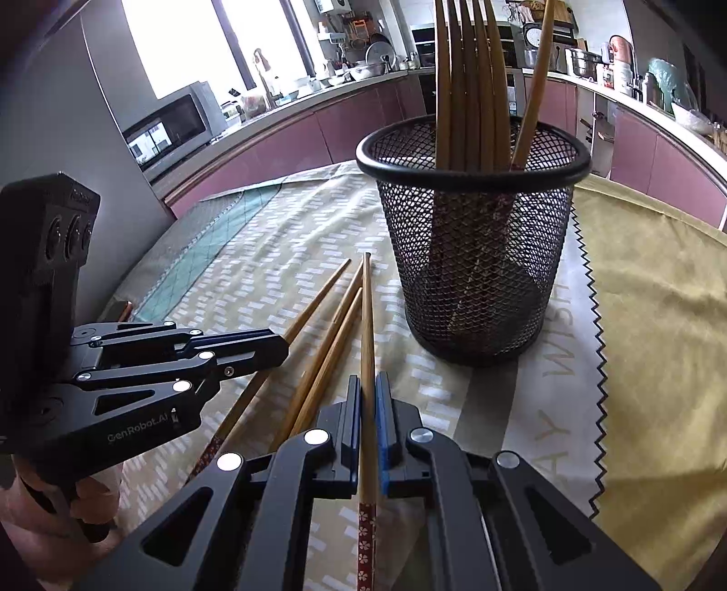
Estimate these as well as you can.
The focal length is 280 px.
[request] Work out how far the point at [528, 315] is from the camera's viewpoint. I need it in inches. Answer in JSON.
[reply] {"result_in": 4.1}
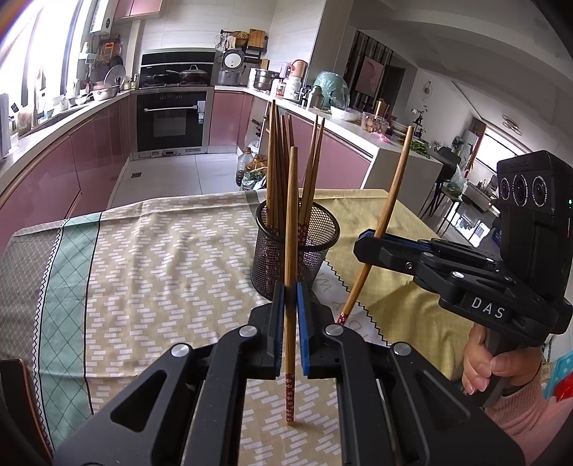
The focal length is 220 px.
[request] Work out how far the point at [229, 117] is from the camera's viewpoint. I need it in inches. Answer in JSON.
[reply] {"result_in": 82.7}
